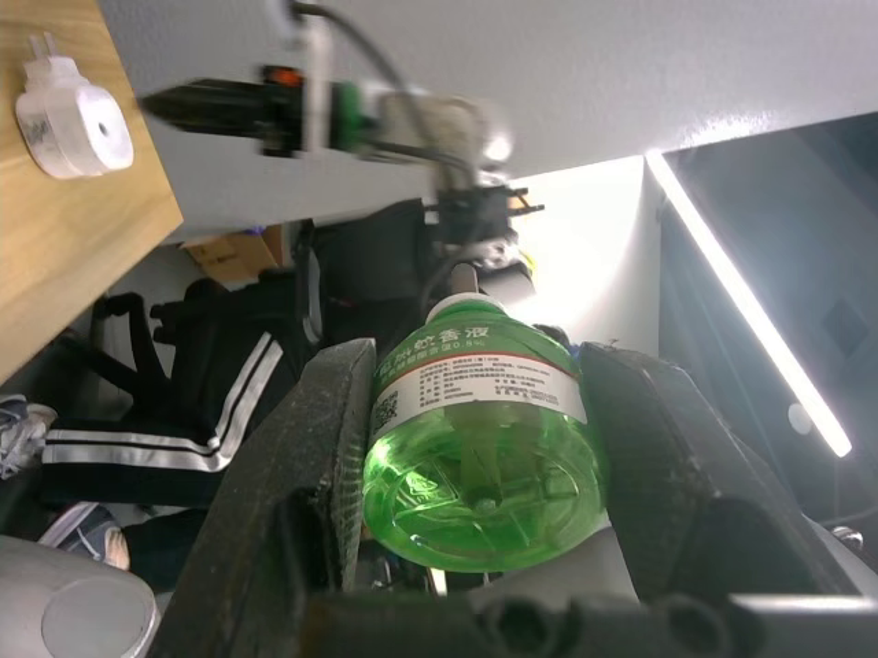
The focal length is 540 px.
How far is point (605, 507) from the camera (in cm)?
9.0
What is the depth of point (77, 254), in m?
0.366
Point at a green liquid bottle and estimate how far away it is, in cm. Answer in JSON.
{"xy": [486, 465], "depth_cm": 8.3}
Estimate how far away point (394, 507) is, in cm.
9.0
